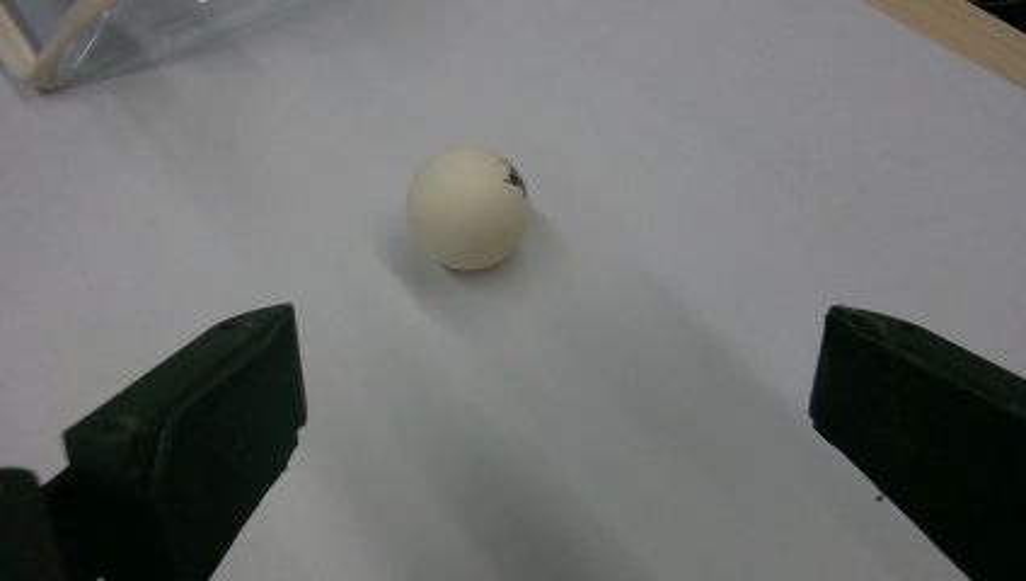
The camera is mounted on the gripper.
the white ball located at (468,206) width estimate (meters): 0.04
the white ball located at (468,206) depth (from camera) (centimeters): 16
